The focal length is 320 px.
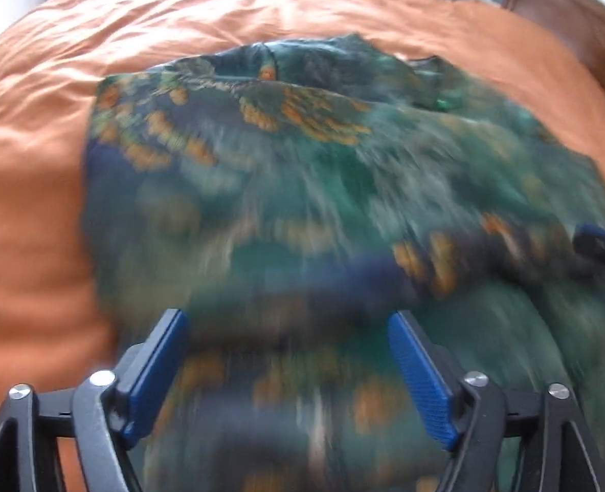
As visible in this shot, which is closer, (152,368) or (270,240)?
(152,368)

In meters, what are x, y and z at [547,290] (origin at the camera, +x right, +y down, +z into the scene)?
(0.165, 0.031, 0.164)

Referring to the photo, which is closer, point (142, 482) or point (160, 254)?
point (142, 482)

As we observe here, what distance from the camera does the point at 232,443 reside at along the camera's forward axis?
10.0 cm

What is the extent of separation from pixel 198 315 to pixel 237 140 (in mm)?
102

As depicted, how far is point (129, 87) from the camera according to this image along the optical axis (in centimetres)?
18.3

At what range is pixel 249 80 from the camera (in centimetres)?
20.2

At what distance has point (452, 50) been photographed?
49.4 centimetres

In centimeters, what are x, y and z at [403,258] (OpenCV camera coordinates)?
(4.8, 0.6, 14.4)

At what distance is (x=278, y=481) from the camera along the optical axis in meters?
0.093

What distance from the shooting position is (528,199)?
185 millimetres

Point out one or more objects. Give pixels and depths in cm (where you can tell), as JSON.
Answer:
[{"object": "large green garment", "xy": [289, 178], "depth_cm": 16.3}, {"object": "orange bedcover", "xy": [8, 198]}]

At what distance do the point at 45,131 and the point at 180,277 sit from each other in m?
0.188

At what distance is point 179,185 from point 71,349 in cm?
9.6

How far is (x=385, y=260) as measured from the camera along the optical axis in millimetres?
142

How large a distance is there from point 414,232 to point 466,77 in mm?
302

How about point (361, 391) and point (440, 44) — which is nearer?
point (361, 391)

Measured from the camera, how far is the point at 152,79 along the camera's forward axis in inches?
7.55
